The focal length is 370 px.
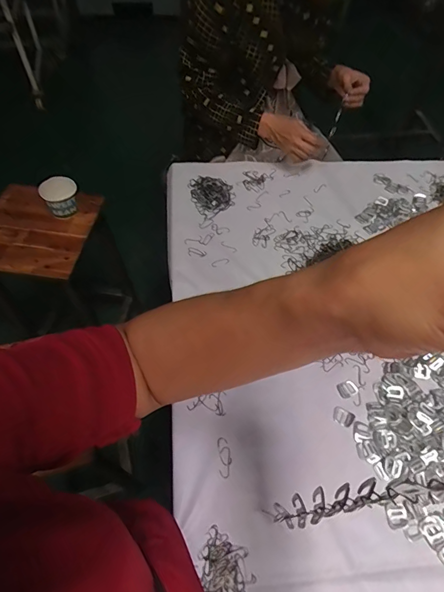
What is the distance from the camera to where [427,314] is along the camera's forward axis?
0.384ft

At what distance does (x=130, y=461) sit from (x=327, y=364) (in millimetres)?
797

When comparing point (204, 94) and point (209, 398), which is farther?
point (204, 94)

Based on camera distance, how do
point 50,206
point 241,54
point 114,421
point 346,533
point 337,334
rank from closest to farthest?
point 337,334
point 114,421
point 346,533
point 241,54
point 50,206

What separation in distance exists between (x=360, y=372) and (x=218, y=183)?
0.544 m

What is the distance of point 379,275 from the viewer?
13.0 cm

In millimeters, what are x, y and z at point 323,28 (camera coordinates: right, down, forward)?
(276, -729, 1014)

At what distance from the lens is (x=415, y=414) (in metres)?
0.610

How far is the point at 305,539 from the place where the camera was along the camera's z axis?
51.9 cm

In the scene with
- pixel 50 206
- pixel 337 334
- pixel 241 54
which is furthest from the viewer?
pixel 50 206

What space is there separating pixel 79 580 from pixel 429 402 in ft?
1.975

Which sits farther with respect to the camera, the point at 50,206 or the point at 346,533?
the point at 50,206

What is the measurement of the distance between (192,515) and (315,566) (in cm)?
17.9

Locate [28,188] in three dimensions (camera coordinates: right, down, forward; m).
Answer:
(-0.562, -0.311, 1.081)

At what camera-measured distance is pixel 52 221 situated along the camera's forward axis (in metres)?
1.023

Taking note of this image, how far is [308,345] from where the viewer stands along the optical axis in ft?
0.570

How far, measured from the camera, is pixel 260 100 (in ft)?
3.375

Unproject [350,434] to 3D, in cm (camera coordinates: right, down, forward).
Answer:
(20.6, 22.2, 59.5)

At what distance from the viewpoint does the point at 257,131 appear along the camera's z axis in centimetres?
90.9

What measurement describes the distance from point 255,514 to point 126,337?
0.387m

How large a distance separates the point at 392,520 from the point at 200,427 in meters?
0.310

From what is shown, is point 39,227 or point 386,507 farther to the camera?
point 39,227

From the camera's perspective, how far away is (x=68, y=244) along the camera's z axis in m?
0.975
